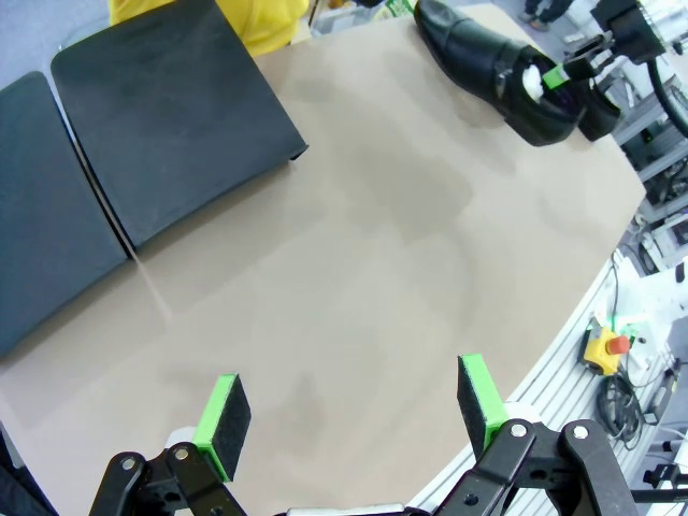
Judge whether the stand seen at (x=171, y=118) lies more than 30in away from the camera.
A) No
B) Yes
A)
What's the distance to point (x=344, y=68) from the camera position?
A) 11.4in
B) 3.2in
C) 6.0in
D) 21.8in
D)
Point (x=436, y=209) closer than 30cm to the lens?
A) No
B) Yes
A)
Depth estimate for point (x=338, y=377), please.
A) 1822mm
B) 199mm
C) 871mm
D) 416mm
D)
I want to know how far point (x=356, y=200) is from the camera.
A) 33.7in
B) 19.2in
B)
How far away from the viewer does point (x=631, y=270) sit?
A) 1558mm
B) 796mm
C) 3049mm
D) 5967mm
B)
